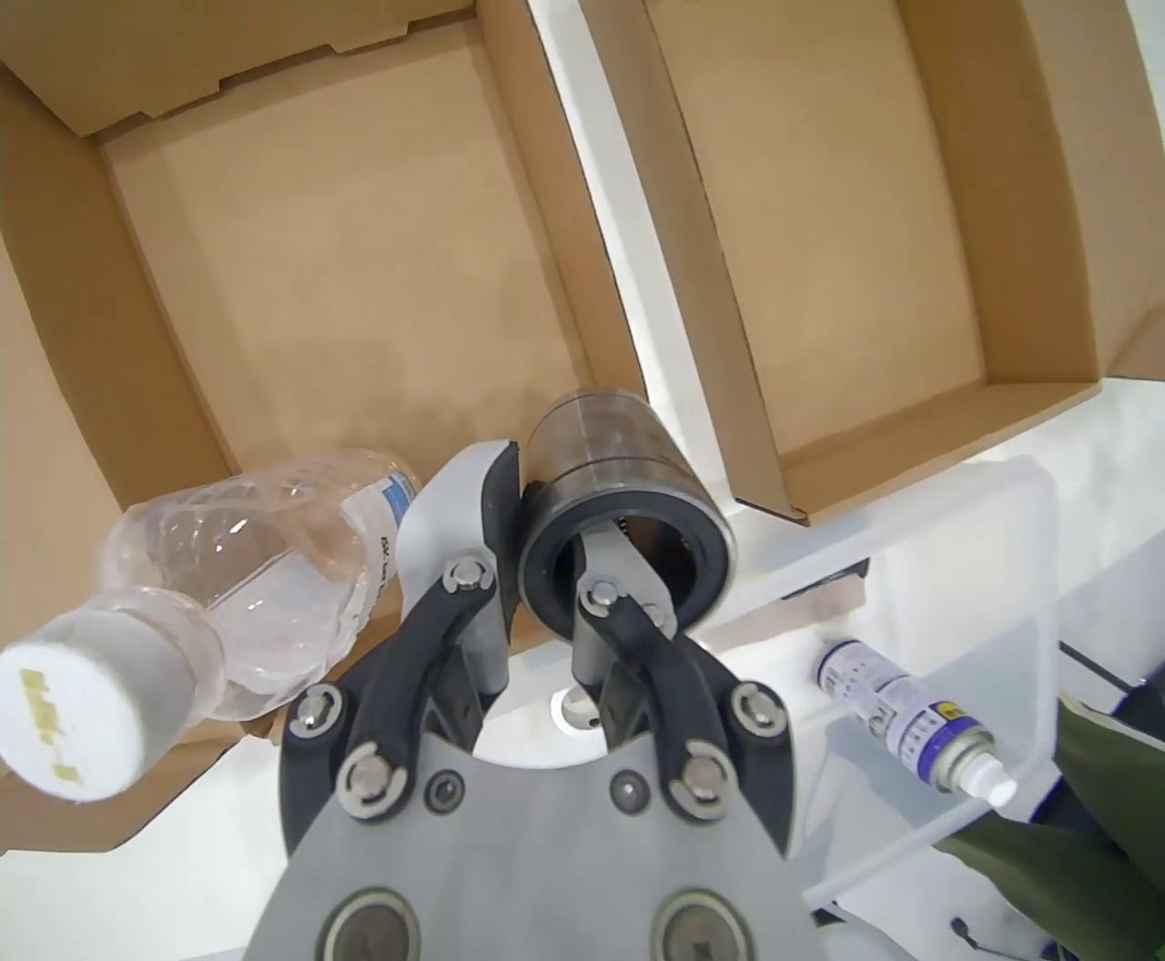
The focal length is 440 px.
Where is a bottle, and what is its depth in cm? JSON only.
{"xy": [237, 589], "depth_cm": 9.4}
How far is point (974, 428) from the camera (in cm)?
22.4
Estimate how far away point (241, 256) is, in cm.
21.0
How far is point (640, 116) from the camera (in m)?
0.20
